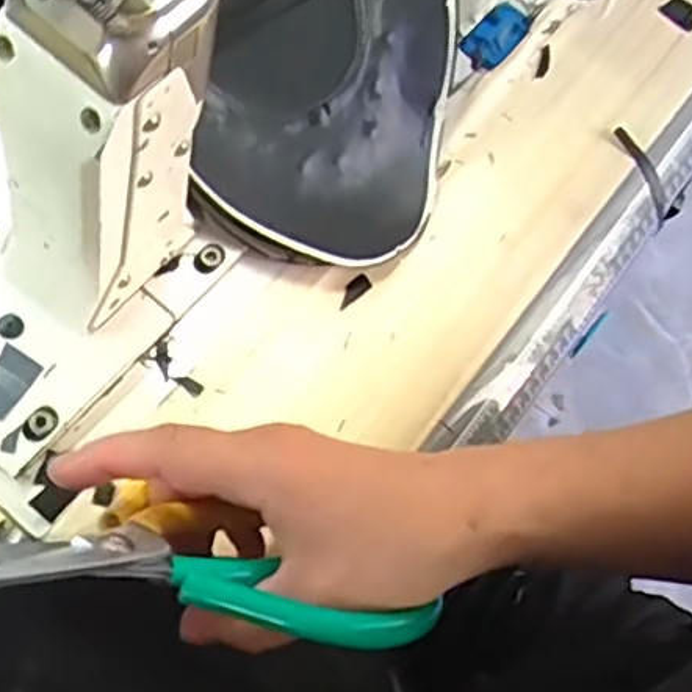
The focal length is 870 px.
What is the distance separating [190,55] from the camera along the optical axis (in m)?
0.281

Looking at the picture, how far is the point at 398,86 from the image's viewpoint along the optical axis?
0.443m

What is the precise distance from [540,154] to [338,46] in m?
0.135

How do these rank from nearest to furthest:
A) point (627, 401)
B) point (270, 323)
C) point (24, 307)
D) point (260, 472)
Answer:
1. point (260, 472)
2. point (24, 307)
3. point (270, 323)
4. point (627, 401)

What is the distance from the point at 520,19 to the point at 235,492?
37.9 centimetres

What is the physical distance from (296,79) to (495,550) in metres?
0.262

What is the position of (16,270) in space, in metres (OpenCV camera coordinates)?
(-0.151, -0.035, 0.389)

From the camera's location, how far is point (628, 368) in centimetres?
132.7

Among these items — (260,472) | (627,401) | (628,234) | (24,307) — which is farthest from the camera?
(627,401)

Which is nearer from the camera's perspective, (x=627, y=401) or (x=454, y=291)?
(x=454, y=291)

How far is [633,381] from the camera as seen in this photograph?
1.331 m

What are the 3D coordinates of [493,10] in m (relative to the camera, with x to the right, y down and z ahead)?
(0.089, -0.203, 0.535)

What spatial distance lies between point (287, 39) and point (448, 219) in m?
0.125

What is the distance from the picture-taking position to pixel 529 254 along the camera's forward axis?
18.34 inches

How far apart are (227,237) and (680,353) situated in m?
1.081

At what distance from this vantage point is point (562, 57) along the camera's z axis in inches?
20.81

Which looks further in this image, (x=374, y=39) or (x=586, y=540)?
(x=374, y=39)

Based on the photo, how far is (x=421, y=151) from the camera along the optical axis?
18.20 inches

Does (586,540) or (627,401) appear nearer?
(586,540)

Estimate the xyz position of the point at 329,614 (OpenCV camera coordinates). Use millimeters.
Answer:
(-5, 84, 277)

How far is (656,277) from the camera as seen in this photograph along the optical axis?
139.0 cm

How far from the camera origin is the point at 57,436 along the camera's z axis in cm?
37.2

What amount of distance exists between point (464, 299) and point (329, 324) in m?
0.074
